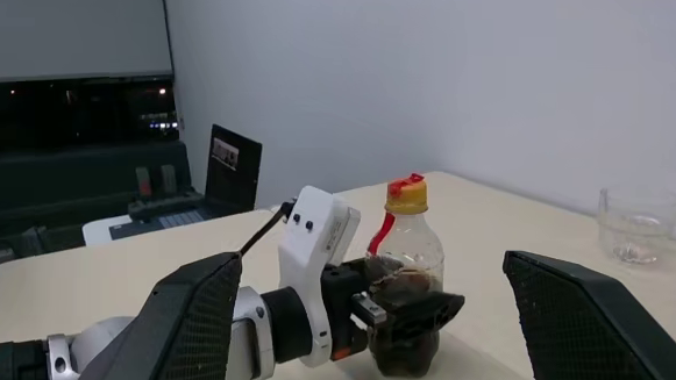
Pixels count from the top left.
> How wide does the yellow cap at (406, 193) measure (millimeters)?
28 mm.
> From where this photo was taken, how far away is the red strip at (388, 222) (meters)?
0.34 m.
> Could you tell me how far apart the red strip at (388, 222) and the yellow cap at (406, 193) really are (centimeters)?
3 cm.
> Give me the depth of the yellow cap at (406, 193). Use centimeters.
33 cm.
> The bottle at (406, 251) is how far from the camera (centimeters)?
33 cm.
